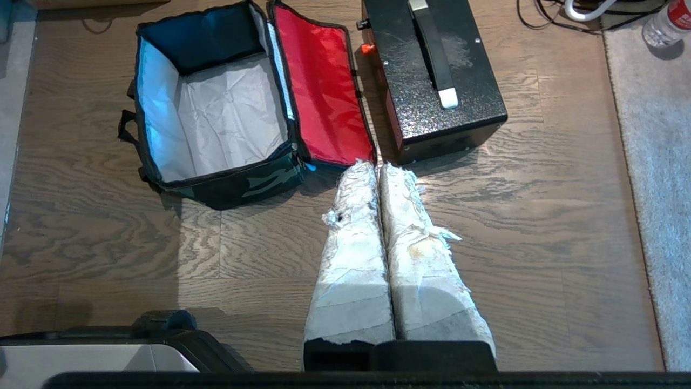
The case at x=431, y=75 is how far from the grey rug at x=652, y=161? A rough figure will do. Around 45 centimetres, point to point.
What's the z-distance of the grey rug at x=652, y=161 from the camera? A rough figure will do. The camera is 62 centimetres from the grey rug at x=652, y=161.
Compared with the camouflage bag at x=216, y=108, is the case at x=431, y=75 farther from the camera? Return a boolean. False
